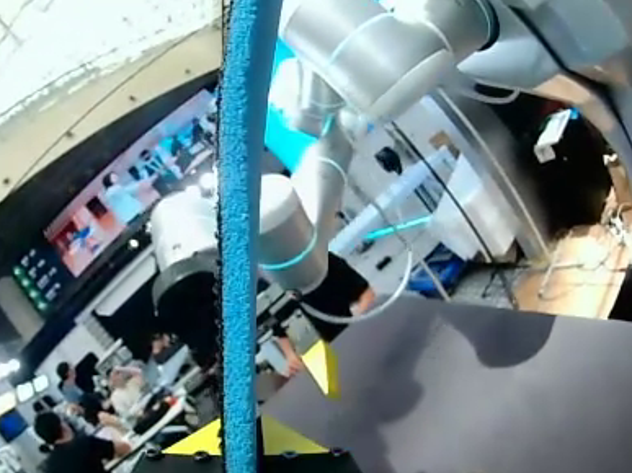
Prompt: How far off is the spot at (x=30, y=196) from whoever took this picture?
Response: Around 14.7 ft.

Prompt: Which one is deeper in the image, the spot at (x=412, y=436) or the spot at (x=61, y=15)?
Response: The spot at (x=61, y=15).

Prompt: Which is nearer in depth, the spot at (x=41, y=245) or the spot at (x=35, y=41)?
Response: The spot at (x=35, y=41).

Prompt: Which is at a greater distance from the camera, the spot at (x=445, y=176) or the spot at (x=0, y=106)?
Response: The spot at (x=0, y=106).

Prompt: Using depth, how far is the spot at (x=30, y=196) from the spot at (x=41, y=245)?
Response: Around 3.0 ft.

